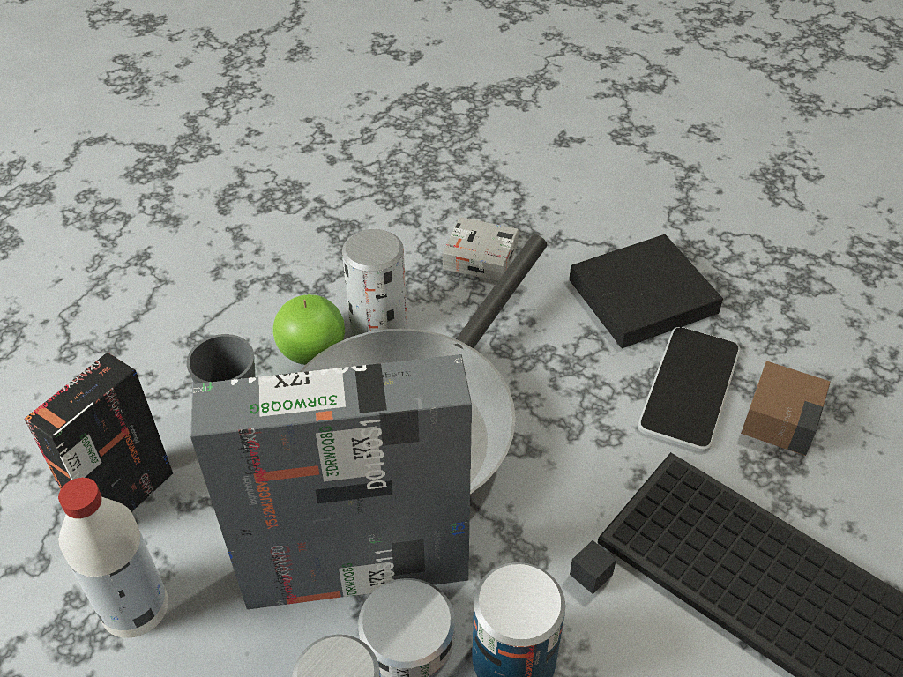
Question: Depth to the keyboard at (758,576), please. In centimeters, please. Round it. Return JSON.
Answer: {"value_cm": 93}

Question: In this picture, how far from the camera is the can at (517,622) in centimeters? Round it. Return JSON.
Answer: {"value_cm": 80}

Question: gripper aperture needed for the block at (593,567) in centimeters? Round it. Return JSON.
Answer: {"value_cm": 4}

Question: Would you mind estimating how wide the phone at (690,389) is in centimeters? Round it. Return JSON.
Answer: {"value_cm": 8}

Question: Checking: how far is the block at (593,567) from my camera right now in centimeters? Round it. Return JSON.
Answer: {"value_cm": 92}

